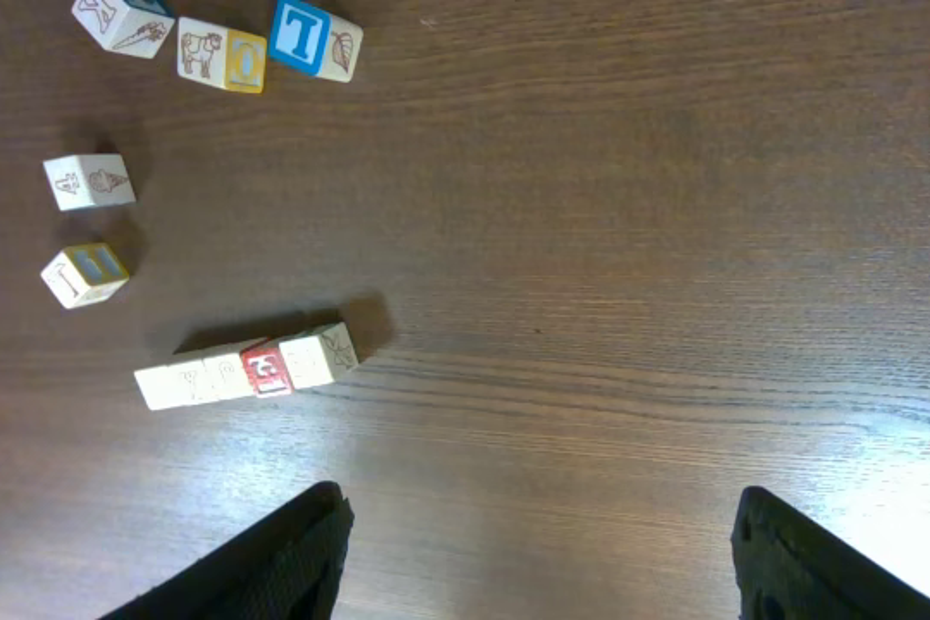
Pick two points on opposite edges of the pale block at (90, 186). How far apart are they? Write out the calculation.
True span ≈ 3.0 cm
Opposite edges: (87, 155), (92, 205)
Span in pixels = √((92 − 87)² + (205 − 155)²) = 50 px
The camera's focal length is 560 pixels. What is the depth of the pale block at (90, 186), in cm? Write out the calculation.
Distance = focal length × true span ÷ span in pixels = 560 × 3.0 ÷ 50 = 33.6 cm
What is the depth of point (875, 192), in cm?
26.0
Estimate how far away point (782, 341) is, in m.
0.29
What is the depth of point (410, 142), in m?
0.31
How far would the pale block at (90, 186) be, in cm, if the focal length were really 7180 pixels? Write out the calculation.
Distance = focal length × true span ÷ span in pixels = 7180 × 3.0 ÷ 50 = 430.8 cm
